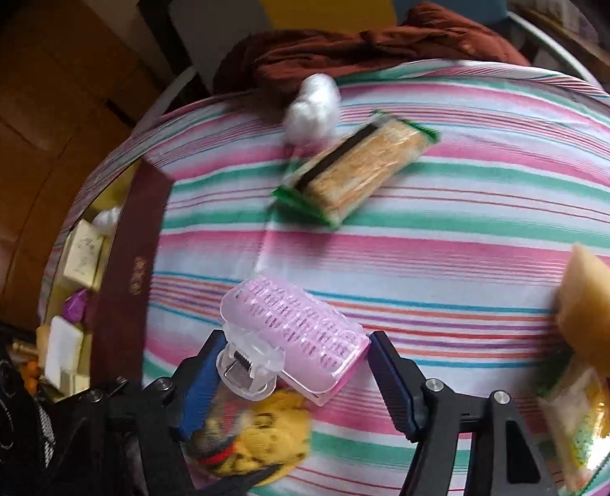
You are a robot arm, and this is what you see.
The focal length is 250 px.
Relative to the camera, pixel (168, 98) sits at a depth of 68 cm.
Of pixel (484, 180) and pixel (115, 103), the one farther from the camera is pixel (115, 103).
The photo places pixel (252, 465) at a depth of 7 cm.
